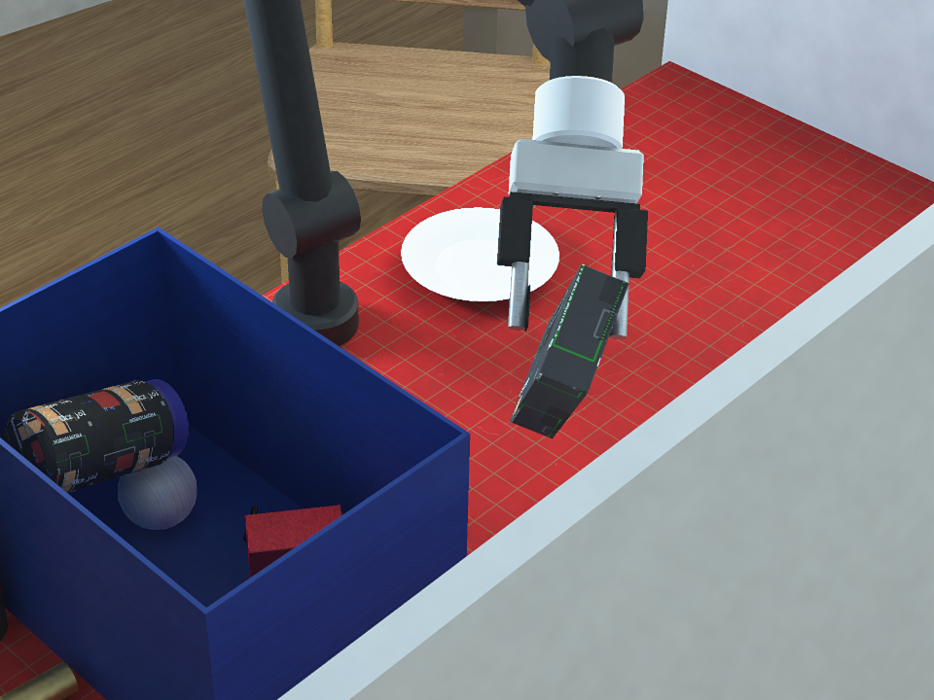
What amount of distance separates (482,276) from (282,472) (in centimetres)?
38.1

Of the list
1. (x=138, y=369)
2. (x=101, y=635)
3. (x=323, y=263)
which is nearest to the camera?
(x=101, y=635)

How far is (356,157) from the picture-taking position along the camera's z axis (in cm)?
279.9

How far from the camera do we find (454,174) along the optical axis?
9.084 ft

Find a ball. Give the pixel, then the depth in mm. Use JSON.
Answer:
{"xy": [159, 494], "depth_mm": 1508}

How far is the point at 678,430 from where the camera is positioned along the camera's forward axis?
806mm

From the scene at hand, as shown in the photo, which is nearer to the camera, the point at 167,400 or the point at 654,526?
the point at 654,526

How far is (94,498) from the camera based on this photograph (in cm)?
158.2

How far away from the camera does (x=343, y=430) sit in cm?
146.1

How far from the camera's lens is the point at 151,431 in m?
1.47

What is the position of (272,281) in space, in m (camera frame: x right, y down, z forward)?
(-0.366, -0.129, 3.301)

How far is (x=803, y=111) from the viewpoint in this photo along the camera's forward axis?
210.1 centimetres

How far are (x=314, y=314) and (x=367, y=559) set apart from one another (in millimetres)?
478

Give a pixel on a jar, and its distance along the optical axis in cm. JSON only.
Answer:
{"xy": [101, 433], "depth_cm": 143.1}

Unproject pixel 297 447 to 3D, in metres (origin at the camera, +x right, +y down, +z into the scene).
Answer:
(-0.149, 0.086, 1.532)

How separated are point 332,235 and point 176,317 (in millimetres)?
186

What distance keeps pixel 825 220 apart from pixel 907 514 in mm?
887

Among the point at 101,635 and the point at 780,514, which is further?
the point at 101,635

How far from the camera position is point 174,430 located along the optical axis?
58.61 inches
